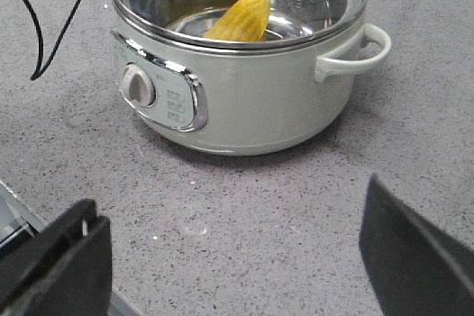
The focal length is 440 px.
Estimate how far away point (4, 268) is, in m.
0.081
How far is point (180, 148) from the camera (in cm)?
44.3
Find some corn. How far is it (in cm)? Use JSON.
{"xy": [243, 22], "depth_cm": 44.4}
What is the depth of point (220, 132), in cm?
38.3
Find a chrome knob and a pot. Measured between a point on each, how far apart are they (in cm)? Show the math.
Chrome knob: pixel (138, 87), depth ≈ 37.9 cm
Pot: pixel (218, 96), depth ≈ 35.7 cm
Difference across the image ≈ 6.9 cm
Depth difference = 37.9 − 35.7 = 2.2 cm
Straight-line distance = √(difference across the image² + depth difference²) = √(6.9² + 2.2²) = 7.2 cm
